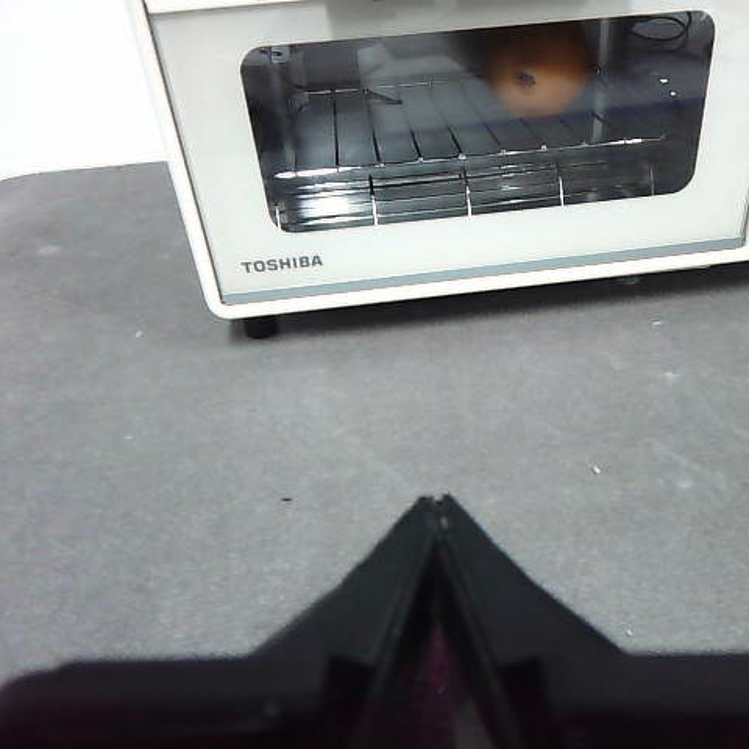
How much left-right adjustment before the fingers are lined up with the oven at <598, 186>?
Right 8.6 centimetres
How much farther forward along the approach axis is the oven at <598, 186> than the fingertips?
28.3 centimetres
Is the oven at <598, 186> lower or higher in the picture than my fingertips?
Higher
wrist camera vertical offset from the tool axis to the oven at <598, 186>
Up 3.3 centimetres
